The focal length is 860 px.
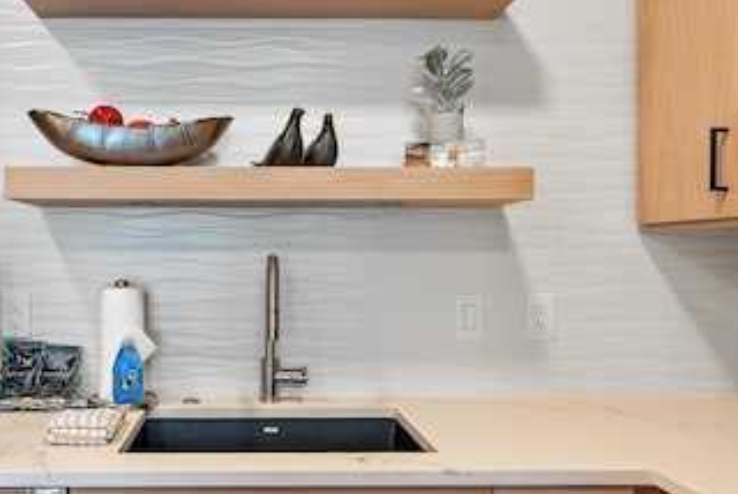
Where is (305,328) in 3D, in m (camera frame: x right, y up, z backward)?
(-0.16, -0.21, -2.16)

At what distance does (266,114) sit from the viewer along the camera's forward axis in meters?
2.15

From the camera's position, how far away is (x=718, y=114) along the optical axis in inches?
73.7

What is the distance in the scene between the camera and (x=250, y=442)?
2008 mm

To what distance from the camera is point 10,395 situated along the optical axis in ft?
6.40

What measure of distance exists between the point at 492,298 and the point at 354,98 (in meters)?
0.61

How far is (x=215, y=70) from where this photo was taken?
6.99 ft

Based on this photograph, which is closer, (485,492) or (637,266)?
(485,492)

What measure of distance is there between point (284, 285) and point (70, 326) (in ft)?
1.80

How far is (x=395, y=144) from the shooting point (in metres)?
2.19

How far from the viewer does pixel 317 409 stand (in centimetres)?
203

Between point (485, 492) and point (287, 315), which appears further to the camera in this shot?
point (287, 315)

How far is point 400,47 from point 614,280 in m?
0.80

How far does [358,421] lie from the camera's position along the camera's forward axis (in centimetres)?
205

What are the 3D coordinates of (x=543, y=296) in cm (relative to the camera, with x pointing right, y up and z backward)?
(43, -13, -225)

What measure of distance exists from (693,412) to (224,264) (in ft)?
3.78

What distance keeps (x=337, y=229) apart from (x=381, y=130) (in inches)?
10.6

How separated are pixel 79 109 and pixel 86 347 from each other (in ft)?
1.96

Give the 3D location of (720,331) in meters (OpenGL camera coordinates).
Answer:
(0.87, -0.21, -2.31)

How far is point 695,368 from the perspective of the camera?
230 centimetres
